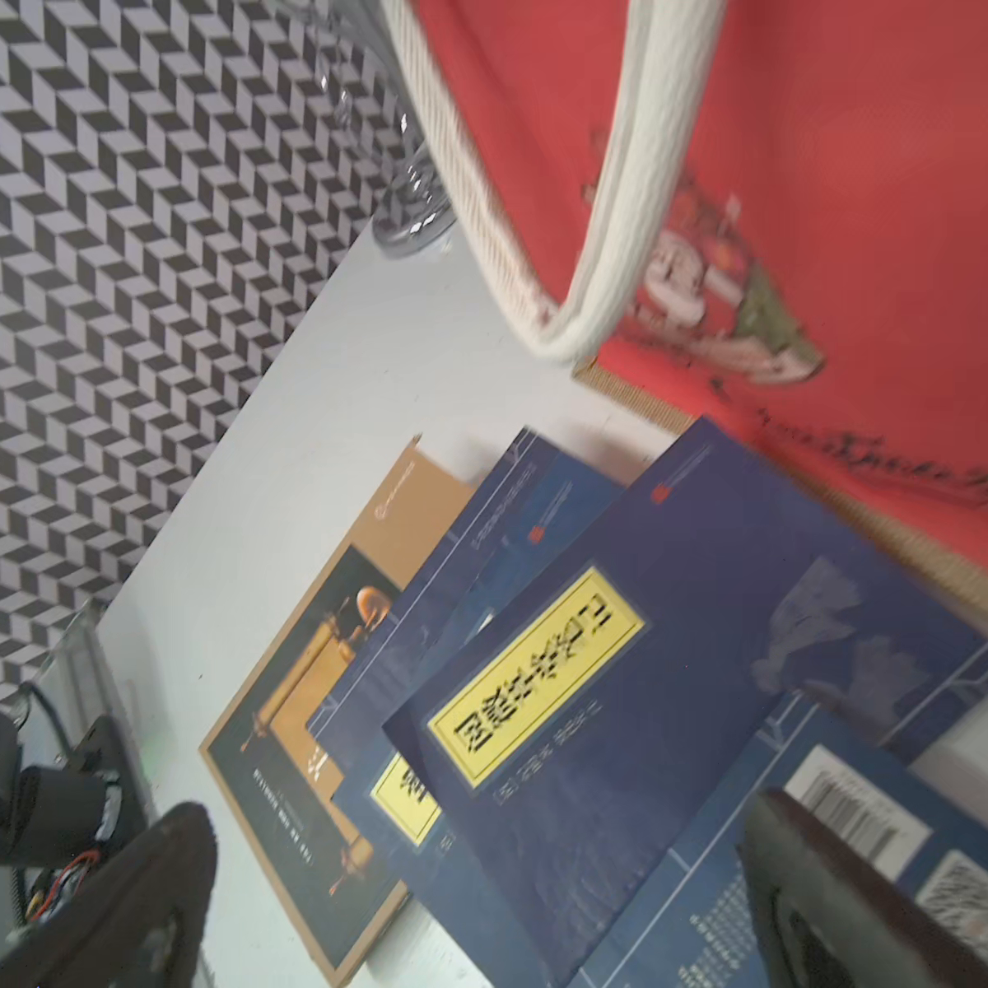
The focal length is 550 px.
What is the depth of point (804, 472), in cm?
23.9
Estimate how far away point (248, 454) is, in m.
0.574
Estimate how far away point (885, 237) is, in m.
0.126
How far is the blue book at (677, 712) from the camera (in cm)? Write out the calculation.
Physical span ≈ 17.6 cm
Edge pixels: (496, 885), (861, 537)
Span in pixels = √((861 - 496)² + (885 - 537)²) = 504 px
Distance = focal length × physical span / span in pixels = 550 × 17.6 / 504 = 19.2 cm
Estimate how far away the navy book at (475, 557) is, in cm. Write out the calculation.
Physical span ≈ 17.6 cm
Edge pixels: (307, 729), (574, 458)
Span in pixels = √((574 - 307)² + (729 - 458)²) = 380 px
Distance = focal length × physical span / span in pixels = 550 × 17.6 / 380 = 25.5 cm
